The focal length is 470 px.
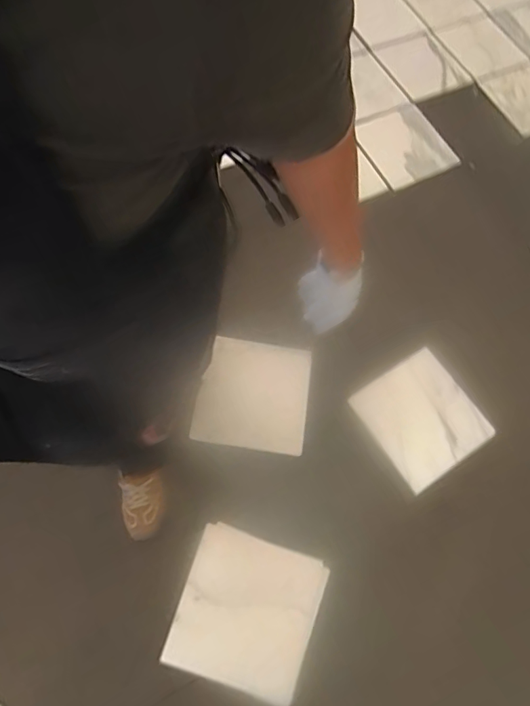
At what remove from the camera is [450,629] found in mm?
2113

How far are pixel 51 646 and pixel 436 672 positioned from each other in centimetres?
162.8

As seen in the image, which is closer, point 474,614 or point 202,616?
point 202,616

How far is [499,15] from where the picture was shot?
1.900m

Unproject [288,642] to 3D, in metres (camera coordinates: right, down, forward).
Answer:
(0.054, 0.673, 1.091)

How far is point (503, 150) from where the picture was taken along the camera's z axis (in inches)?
68.12

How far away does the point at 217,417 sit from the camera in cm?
127.0

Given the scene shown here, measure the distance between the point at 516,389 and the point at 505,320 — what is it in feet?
0.921

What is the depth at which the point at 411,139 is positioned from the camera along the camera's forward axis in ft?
5.566

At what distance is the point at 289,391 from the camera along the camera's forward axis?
1317mm

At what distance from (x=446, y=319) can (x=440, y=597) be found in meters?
1.289

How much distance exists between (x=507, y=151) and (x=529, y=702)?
2116 millimetres

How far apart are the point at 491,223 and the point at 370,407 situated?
865 mm

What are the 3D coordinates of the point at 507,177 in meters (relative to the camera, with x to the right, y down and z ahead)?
(0.864, -0.625, 1.674)

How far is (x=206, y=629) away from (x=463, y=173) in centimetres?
164.8

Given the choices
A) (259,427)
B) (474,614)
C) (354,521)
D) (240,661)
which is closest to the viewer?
(240,661)

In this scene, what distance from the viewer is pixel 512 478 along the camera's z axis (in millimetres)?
1938

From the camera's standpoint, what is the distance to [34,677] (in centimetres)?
122.5

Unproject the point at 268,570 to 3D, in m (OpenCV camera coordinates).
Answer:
(0.009, 0.545, 1.174)

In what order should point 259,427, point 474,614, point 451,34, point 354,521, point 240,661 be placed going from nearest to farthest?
point 240,661, point 259,427, point 451,34, point 474,614, point 354,521

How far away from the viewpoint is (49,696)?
47.38 inches

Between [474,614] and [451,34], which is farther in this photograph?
[474,614]
